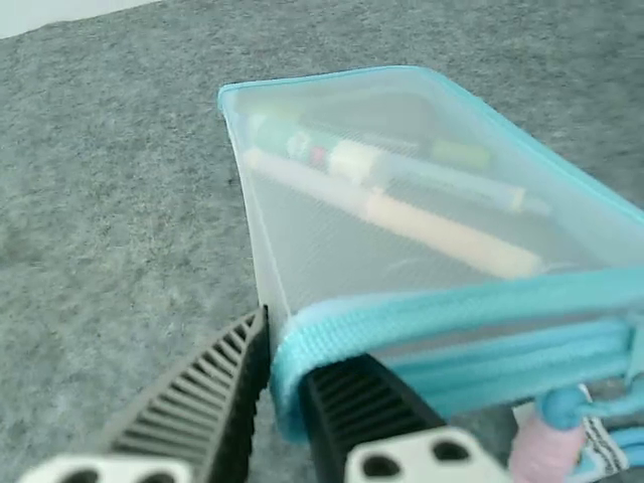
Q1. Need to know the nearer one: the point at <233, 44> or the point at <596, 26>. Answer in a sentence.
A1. Between the point at <233, 44> and the point at <596, 26>, the one closer to the camera is the point at <596, 26>.

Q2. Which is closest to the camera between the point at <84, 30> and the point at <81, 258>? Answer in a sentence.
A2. Looking at the point at <84, 30> and the point at <81, 258>, the camera sits closer to the point at <81, 258>.

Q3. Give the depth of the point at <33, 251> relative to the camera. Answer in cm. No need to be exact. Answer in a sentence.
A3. The image puts the point at <33, 251> at a depth of 25 centimeters.

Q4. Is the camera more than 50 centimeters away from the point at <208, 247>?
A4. No.

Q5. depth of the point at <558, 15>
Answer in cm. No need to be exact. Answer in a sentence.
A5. The range from the camera to the point at <558, 15> is 32 centimeters.

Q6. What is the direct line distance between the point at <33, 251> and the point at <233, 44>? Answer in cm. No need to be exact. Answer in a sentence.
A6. Measured in 3D, the distance from the point at <33, 251> to the point at <233, 44> is 21 centimeters.

